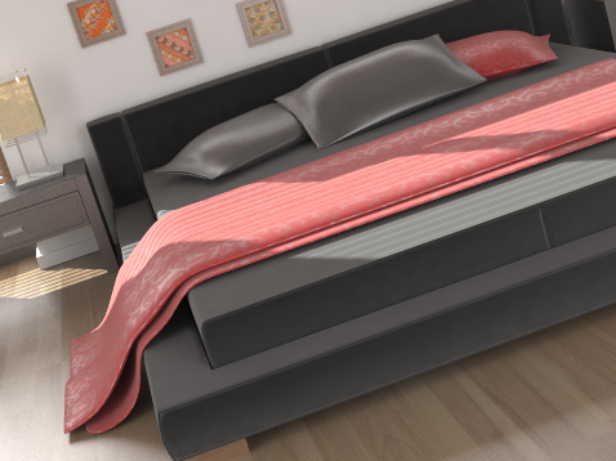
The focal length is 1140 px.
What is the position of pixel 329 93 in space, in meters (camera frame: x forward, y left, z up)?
(4.36, -0.08, 0.53)

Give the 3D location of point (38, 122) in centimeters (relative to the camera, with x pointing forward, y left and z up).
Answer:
(459, 110, 44)

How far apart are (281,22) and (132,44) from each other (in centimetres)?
66

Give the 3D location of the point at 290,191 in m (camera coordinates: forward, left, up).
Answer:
(3.69, 0.06, 0.13)

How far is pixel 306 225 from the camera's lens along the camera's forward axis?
3217 mm

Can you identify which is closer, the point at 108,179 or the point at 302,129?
the point at 302,129

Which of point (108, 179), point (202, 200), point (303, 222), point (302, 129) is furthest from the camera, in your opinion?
point (108, 179)

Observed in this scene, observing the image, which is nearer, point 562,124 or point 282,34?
point 562,124

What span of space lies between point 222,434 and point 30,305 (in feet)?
6.63

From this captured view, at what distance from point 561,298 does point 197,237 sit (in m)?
1.11

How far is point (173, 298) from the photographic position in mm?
3173

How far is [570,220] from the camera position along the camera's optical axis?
9.77 ft

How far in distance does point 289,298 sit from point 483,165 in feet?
2.54

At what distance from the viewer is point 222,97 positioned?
484cm

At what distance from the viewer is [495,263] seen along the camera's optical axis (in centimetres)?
296

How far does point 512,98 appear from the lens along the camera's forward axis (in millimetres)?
3959

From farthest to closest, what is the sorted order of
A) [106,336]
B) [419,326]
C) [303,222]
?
[106,336], [303,222], [419,326]

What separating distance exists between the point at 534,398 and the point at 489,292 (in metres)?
0.29

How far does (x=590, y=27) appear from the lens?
5.04m

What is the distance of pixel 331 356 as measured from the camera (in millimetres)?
2764

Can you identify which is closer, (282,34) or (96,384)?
(96,384)

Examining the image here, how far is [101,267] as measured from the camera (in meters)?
4.78

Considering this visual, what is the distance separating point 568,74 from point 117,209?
6.45 ft
